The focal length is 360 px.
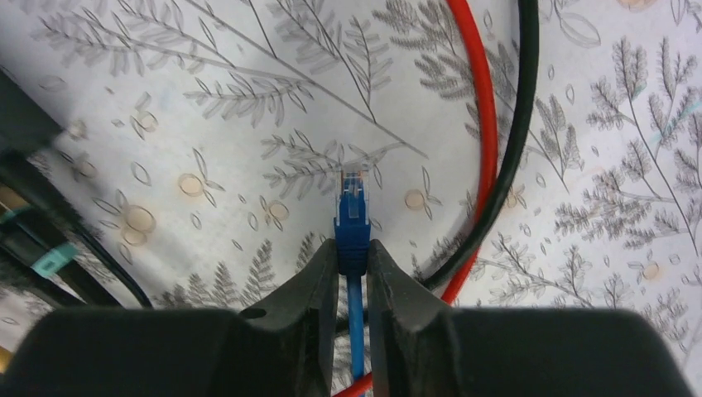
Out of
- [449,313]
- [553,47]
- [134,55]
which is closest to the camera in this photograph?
[449,313]

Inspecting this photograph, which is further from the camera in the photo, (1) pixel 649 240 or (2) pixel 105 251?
(1) pixel 649 240

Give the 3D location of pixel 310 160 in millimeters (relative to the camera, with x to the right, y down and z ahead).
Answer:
(-17, -16, 138)

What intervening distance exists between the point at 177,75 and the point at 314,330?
0.102 m

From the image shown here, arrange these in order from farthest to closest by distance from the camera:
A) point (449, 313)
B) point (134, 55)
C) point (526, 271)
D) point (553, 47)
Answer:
point (526, 271) → point (553, 47) → point (134, 55) → point (449, 313)

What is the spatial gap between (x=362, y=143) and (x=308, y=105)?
0.025 metres

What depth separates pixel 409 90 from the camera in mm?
136

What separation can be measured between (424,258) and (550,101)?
0.275 feet

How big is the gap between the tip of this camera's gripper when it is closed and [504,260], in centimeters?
7.3

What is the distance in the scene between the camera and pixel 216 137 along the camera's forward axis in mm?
131

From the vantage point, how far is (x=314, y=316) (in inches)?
2.82

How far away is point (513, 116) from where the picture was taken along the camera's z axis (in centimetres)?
14.3

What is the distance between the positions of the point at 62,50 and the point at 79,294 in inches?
3.22

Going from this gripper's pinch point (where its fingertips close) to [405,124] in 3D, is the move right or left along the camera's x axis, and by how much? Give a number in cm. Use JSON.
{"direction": "right", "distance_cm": 2.1}

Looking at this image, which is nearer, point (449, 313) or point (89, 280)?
point (449, 313)

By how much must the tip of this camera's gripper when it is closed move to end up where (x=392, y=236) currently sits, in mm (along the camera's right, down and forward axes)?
(17, -4, 4)

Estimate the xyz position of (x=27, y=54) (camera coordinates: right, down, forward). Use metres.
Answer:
(-0.105, -0.048, 0.114)

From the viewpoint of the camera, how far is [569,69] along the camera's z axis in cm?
14.3

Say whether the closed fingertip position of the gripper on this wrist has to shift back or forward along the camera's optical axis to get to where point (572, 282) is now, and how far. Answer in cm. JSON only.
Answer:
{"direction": "forward", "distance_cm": 2.7}

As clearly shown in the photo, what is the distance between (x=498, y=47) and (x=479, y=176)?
0.166 ft

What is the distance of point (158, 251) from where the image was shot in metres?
0.141

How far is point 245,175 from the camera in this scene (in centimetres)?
13.7

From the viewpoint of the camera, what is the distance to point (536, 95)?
144 mm

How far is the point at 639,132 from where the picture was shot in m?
0.156

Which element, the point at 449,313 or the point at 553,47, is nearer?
the point at 449,313

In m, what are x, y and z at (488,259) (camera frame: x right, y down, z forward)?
(0.062, 0.026, 0.165)

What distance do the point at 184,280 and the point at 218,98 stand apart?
75mm
